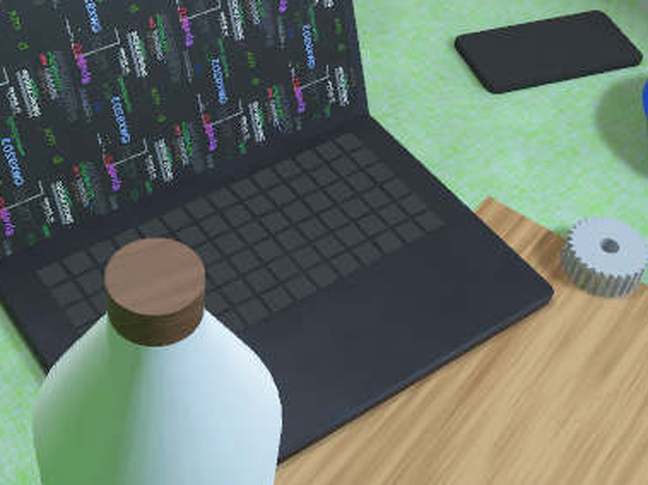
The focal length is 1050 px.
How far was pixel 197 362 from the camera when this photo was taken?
0.33 m

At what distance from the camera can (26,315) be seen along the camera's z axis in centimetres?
66.2

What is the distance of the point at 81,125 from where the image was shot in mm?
683

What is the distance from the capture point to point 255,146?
0.77m

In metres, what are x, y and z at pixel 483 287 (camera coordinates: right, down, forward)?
(0.108, 0.031, 0.717)

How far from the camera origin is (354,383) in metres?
0.66

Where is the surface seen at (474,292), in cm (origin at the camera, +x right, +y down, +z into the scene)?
(10.1, 3.4, 71.3)

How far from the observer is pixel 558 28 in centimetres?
92.8

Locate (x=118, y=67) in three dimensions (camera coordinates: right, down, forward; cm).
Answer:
(-13.5, -11.5, 68.6)

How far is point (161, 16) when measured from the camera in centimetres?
69.3

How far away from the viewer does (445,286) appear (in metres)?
0.71

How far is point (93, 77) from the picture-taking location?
26.67 inches
